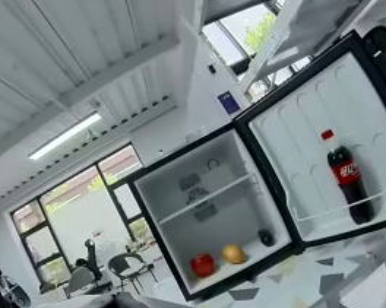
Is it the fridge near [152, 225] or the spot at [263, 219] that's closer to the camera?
the fridge near [152, 225]
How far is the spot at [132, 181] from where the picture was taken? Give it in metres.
approximately 0.69 m
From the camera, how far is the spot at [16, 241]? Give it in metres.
approximately 3.31 m
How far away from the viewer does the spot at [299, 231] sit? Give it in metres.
approximately 0.63 m
